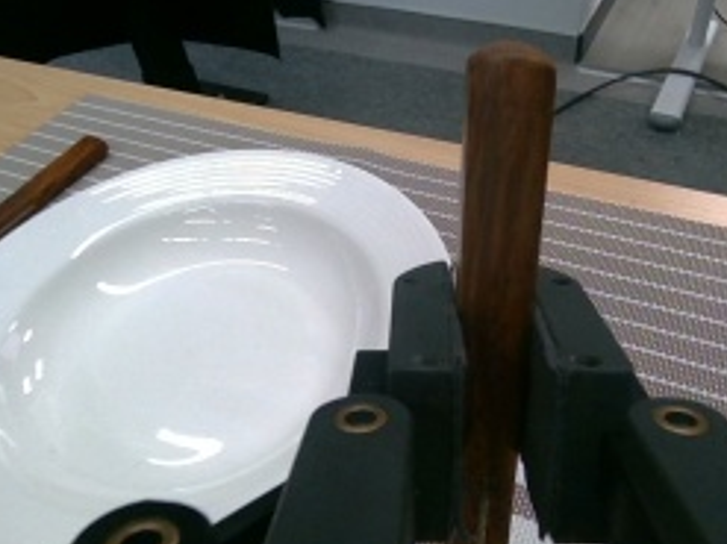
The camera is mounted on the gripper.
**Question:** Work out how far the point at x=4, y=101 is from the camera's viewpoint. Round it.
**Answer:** around 0.47 metres

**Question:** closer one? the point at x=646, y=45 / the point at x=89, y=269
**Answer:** the point at x=89, y=269

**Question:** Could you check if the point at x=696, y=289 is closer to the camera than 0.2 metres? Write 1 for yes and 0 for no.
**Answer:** 0

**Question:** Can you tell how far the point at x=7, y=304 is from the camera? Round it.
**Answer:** around 0.28 metres

